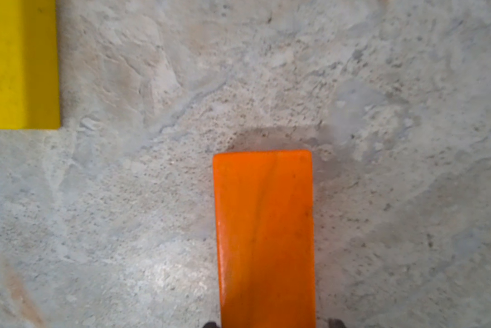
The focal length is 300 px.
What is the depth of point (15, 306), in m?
0.12
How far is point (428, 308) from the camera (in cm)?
10.3
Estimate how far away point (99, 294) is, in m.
0.11
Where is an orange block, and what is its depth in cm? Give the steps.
Location: (272, 310)
Opposite edges: (220, 285), (314, 283)
Size in the image = sqrt((314 - 220)^2 + (285 - 283)^2) = 94 px
Actual size ≈ 2.8 cm
Distance = focal length * actual size / size in the image = 300 * 2.8 / 94 = 8.9 cm
